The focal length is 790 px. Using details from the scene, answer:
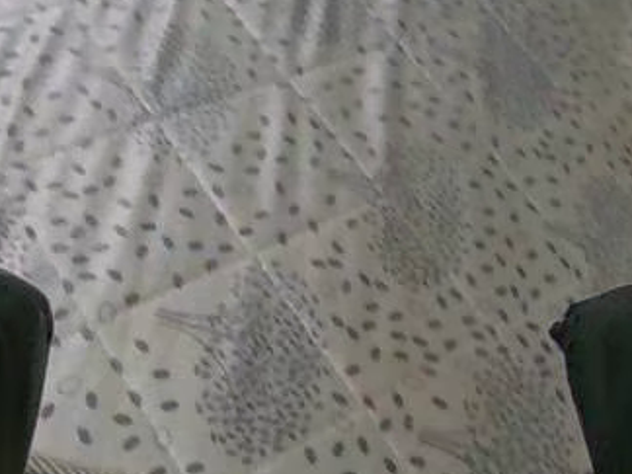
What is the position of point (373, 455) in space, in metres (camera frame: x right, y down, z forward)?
(0.029, 0.112, 0.407)

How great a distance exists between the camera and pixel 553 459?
0.442 m

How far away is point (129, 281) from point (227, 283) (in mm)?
53

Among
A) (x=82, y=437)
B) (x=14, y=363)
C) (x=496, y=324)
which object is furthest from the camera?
(x=496, y=324)

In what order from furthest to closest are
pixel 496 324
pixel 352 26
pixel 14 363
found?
pixel 352 26 → pixel 496 324 → pixel 14 363

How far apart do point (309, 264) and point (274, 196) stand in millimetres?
47

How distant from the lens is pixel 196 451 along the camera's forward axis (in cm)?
37.8

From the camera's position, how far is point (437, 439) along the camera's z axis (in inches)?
16.69

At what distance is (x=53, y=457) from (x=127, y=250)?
11.6 cm

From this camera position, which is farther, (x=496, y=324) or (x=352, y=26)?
(x=352, y=26)

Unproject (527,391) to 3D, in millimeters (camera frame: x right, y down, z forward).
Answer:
(119, 88, 459)

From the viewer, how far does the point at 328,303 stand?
443mm

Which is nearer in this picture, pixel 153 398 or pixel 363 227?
pixel 153 398

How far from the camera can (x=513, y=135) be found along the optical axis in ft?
1.852

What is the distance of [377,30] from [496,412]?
27.8cm

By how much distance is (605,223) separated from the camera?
55.4cm

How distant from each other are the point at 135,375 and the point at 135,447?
3.6cm

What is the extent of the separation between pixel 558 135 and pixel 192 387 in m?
0.332

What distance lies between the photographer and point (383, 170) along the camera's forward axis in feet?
1.660

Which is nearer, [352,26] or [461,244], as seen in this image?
[461,244]

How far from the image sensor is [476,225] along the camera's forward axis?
0.510 m

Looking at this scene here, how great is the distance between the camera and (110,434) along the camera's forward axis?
0.368 m

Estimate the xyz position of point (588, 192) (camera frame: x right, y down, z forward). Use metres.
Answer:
(0.184, -0.030, 0.563)
